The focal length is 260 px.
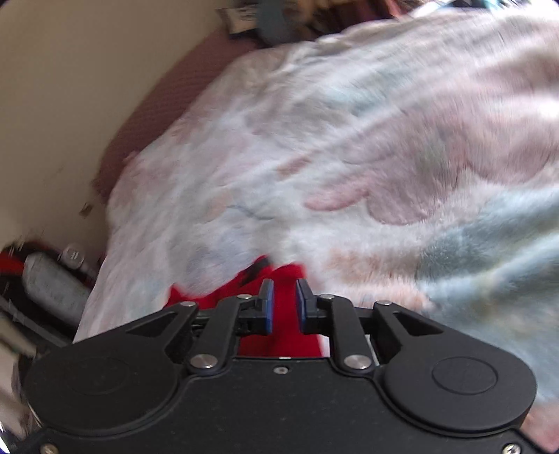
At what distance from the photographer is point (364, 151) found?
0.926 feet

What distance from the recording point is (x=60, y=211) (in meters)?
1.83

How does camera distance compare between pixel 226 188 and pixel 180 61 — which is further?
pixel 180 61

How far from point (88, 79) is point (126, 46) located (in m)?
0.40

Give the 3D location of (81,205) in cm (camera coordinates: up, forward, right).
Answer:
(18.4, 189.3, -185.6)

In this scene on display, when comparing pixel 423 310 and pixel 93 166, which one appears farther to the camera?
pixel 93 166

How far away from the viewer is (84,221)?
197.2 centimetres

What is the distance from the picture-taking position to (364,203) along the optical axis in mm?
236

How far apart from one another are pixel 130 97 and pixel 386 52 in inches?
75.99

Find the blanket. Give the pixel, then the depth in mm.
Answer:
(384,157), 251 mm

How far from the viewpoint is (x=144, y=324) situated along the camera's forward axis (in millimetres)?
72

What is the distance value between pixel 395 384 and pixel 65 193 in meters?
2.69

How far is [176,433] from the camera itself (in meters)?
0.03

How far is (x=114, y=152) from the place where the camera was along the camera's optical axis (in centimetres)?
162.0

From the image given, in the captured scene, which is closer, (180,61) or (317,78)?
(317,78)

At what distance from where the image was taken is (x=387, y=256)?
7.23 inches

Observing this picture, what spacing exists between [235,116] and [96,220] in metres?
1.90

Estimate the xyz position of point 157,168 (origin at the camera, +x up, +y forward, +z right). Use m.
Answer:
(0.322, 1.317, -0.693)

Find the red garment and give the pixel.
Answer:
(279, 335)
